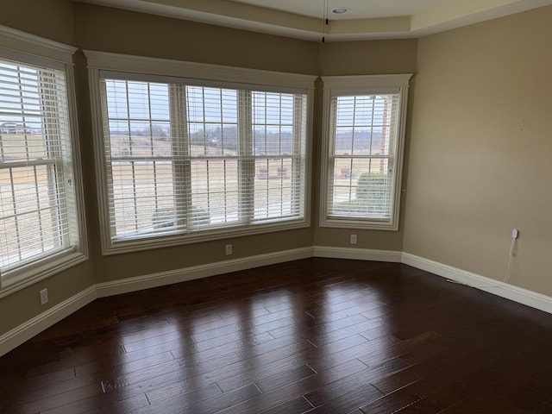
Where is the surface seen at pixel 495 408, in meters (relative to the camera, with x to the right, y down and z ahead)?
(1.24, 1.14, 2.05)

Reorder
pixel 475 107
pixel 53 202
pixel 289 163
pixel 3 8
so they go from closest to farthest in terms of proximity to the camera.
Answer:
pixel 3 8
pixel 53 202
pixel 475 107
pixel 289 163

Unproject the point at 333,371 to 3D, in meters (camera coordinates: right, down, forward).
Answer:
(0.37, 1.07, 2.37)

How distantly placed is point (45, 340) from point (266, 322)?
168 centimetres

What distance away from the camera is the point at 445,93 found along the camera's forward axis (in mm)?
3875

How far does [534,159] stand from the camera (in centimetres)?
323

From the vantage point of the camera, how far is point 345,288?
3.72m

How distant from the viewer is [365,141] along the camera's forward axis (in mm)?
4344

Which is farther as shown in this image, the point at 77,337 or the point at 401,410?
the point at 77,337

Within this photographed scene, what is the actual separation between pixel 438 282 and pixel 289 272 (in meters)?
1.61

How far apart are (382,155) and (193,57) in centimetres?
238

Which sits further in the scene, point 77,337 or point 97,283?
point 97,283

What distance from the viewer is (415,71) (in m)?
4.11

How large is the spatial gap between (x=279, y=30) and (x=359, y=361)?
127 inches

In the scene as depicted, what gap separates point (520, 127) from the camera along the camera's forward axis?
10.8ft

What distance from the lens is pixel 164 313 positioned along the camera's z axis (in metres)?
3.16

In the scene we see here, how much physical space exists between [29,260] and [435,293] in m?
3.60

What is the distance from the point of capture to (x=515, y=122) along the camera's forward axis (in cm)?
334

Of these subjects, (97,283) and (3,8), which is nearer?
(3,8)

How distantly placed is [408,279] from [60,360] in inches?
130

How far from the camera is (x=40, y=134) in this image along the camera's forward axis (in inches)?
111

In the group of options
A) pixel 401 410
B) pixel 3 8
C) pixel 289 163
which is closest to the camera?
pixel 401 410

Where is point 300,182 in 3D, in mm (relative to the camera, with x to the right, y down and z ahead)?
(303, -303, 4473)
